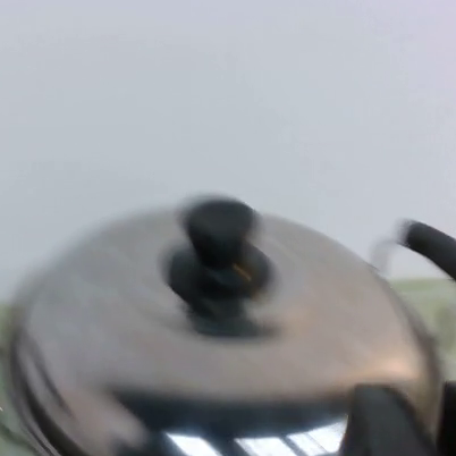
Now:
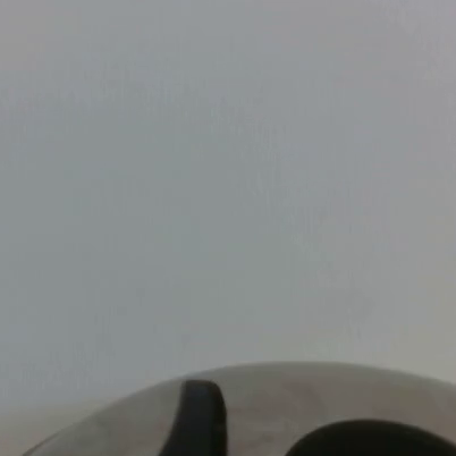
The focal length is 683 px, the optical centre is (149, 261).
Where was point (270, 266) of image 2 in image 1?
[216, 164]
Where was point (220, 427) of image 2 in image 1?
on the gripper
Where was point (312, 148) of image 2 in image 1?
[242, 89]
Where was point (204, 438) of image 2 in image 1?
on the gripper
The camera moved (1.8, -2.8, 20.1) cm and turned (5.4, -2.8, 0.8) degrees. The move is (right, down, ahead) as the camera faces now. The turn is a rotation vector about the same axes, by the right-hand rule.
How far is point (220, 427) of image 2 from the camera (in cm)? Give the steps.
Match in image 1: it moves with the camera, so can't triangulate
Depth by eye ≈ 9.3 cm
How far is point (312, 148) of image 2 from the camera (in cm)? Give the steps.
Match in image 1: (242, 89)
Lens distortion: small
Without the rotation = (242, 89) rotated by (-5.4, 2.8, -0.8) degrees = (272, 154)
Shift in x = 272 - 312 = -40 px
Pixels from centre = 272 - 149 = 123 px
Depth = (focal length * move right - pixels from centre * move ahead) / shift = (683 * 1.8 - 123 * 20.1) / (-40) = (1229.4 - 2472.3) / (-40) = -1242.9 / (-40) = 31.1 cm
